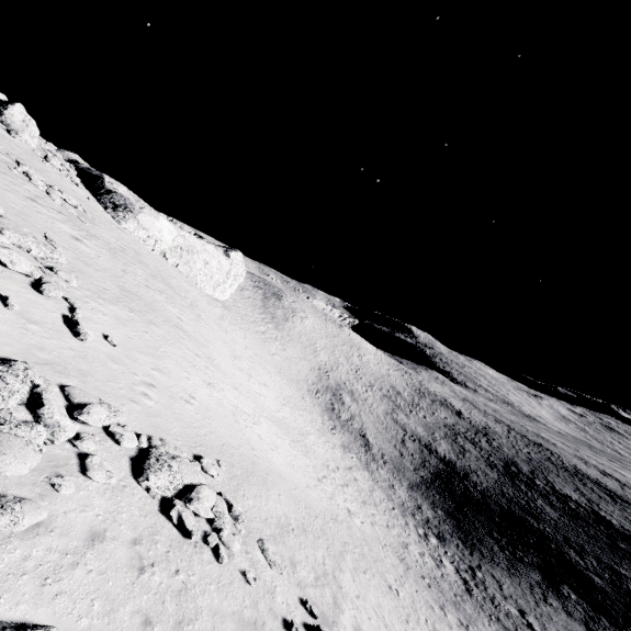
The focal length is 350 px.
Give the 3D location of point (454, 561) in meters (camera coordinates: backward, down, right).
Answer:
(-29.88, 21.94, 12.43)

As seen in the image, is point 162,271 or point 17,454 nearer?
point 17,454

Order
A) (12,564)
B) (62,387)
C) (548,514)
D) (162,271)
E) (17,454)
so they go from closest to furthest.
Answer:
(12,564), (17,454), (62,387), (162,271), (548,514)

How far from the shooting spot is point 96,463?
9.03 meters

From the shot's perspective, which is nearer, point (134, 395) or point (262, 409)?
point (134, 395)

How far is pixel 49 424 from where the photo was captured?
28.1ft

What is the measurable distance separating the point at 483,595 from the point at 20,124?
57248mm

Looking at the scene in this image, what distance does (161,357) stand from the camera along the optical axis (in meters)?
18.9

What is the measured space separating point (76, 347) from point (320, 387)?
45.0 m

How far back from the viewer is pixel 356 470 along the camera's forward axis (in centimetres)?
3852

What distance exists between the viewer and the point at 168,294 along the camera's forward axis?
103 feet

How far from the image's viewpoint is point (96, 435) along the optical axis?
404 inches

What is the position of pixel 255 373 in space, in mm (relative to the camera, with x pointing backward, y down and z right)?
(-39223, 6620, -6659)

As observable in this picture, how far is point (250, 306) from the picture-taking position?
205ft

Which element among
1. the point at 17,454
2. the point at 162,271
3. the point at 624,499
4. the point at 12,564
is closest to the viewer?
the point at 12,564

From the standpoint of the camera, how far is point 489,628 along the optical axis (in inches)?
835

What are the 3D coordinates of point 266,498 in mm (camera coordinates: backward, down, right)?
(-16077, 8570, -2269)

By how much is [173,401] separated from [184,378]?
10.8 feet

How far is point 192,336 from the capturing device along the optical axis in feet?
88.2

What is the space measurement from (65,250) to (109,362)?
30.6ft

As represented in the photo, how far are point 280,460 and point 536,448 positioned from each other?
3013 inches

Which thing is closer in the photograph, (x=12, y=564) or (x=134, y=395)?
(x=12, y=564)

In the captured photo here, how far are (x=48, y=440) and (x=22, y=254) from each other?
11016 millimetres
